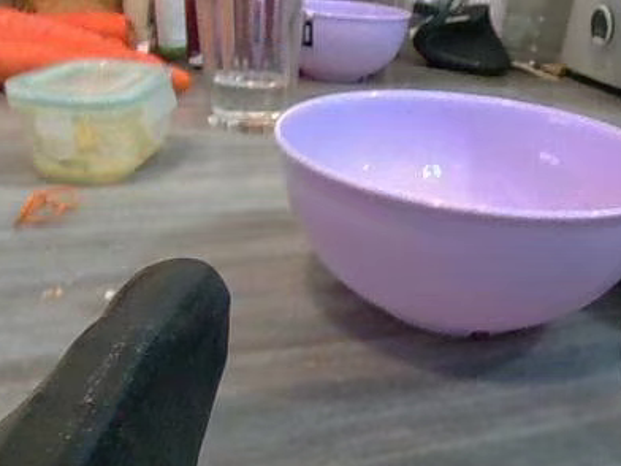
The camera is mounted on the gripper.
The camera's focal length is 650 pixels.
Compared with pixel (94, 122), is pixel (241, 87) farther from the camera? Yes or no? Yes.
How far away from the viewer does pixel (407, 198) sit? 173 millimetres.
Could you estimate how far pixel (41, 263) is from the camera? 263 millimetres.
Estimate how far pixel (84, 344) lies from pixel (178, 403) in the physical scene. 13 millimetres.
